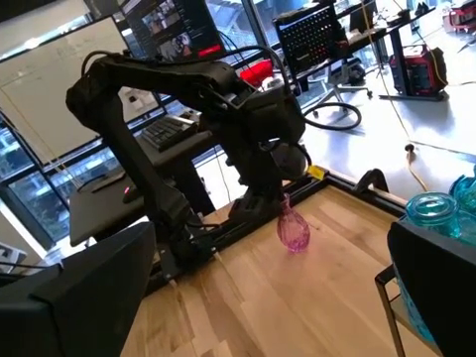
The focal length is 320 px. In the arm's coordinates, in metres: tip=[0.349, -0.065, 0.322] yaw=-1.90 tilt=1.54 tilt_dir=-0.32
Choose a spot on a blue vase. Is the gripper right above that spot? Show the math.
Blue vase: pixel (434, 213)
Going straight down, the gripper lands: below the picture
Gap right in the picture ≈ 0.084 m
Gap up in the picture ≈ 0.083 m
Picture right, in the arm's axes = (cos(yaw), sin(yaw)) = (cos(-1.90), sin(-1.90)) = (-0.323, -0.946)
Picture up, in the arm's axes = (-sin(yaw), cos(yaw)) = (0.946, -0.323)
Move = gap right * picture right + gap up * picture up = 0.084 * (-0.323, -0.946) + 0.083 * (0.946, -0.323) = (0.051, -0.106) m
Goal = tip + move = (0.349, -0.065) + (0.051, -0.106) = (0.400, -0.171) m
Distance to move = sqrt(0.051^2 + (-0.106)^2) = 0.118 m
Lined up (within 0.02 m)? 0.118 >= 0.02, so no
